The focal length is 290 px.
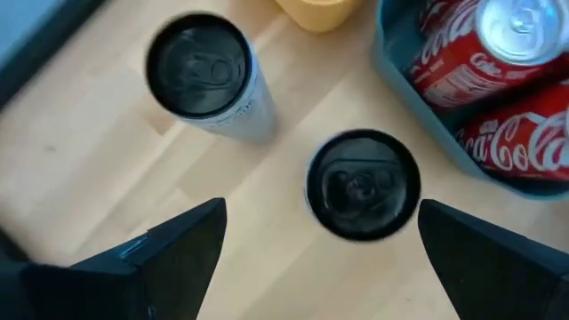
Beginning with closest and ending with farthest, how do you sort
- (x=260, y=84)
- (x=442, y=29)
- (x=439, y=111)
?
(x=260, y=84), (x=442, y=29), (x=439, y=111)

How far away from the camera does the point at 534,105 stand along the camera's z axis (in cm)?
18.4

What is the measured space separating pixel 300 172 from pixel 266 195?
0.137 feet

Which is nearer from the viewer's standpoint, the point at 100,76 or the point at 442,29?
the point at 442,29

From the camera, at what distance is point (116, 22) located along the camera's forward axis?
309 mm

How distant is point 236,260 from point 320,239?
0.090 m

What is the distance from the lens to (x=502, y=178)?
0.779 ft

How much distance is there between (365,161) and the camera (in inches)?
5.50

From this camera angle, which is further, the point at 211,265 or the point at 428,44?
the point at 428,44

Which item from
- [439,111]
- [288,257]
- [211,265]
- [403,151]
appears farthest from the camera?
[288,257]

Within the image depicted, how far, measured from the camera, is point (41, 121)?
0.311 meters

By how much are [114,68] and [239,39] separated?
0.773 feet

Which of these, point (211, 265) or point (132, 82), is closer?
point (211, 265)

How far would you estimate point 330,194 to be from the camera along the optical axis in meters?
0.139

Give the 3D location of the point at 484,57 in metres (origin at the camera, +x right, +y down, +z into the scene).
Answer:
(0.119, -0.064, 0.171)

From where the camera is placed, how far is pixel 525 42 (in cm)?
16.7

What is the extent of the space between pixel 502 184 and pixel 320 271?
178mm

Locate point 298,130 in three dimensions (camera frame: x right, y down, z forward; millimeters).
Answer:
(12, -34, 298)

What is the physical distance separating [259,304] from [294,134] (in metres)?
0.179

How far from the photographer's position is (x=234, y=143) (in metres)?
0.301

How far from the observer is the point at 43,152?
12.21 inches

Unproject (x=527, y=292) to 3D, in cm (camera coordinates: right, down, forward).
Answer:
(5.1, 2.7, 6.1)

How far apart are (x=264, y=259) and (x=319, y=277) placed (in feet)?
0.195
